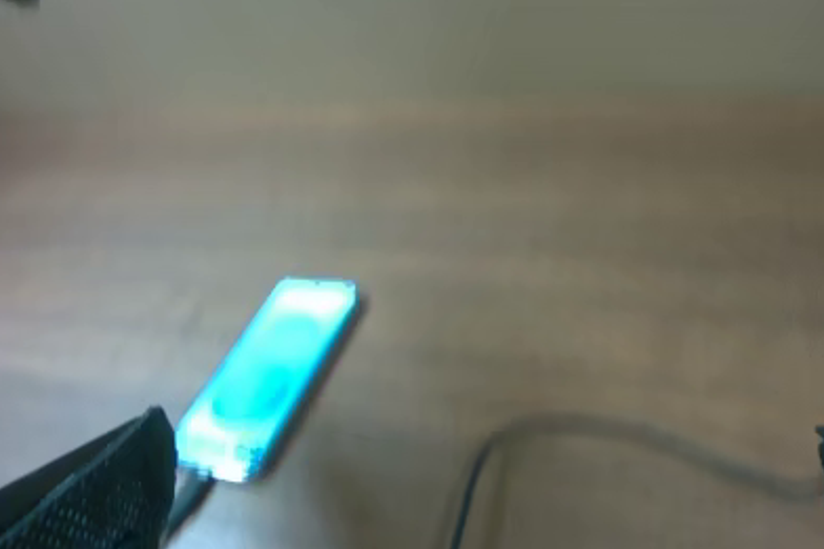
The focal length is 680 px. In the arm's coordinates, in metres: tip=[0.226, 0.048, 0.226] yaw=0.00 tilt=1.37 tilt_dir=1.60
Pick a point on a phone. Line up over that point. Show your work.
Phone: at (246, 413)
Going straight down, the gripper lands: below the picture
Offset right in the picture ≈ -0.191 m
Offset up in the picture ≈ 0.200 m
Picture right, in the arm's axes = (cos(yaw), sin(yaw)) = (cos(0.00), sin(0.00)) = (1.000, 0.000)
Picture up, in the arm's axes = (-sin(yaw), cos(yaw)) = (0.000, 1.000)
Move = offset right × picture right + offset up × picture up = -0.191 × (1.000, 0.000) + 0.200 × (0.000, 1.000) = (-0.191, 0.200) m
Goal = tip + move = (0.226, 0.048) + (-0.191, 0.200) = (0.035, 0.248) m
Distance to move = √((-0.191)² + 0.200²) = 0.277 m
Already lined up (within 0.02 m)? 0.277 ≥ 0.02, so no
